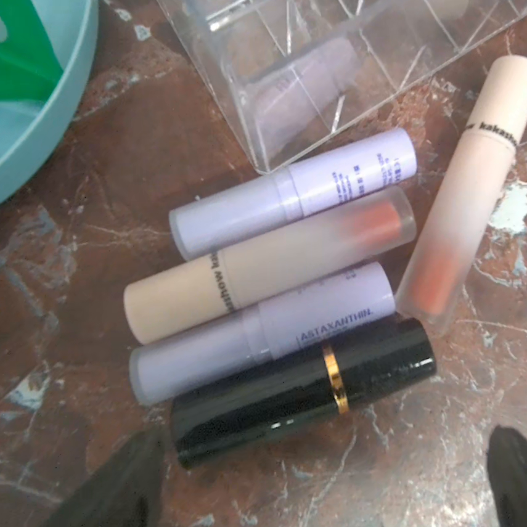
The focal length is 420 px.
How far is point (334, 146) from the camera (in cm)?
15.2
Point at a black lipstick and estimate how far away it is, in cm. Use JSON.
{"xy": [304, 392], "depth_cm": 12.1}
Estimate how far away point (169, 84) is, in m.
0.15
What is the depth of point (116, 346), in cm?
13.6
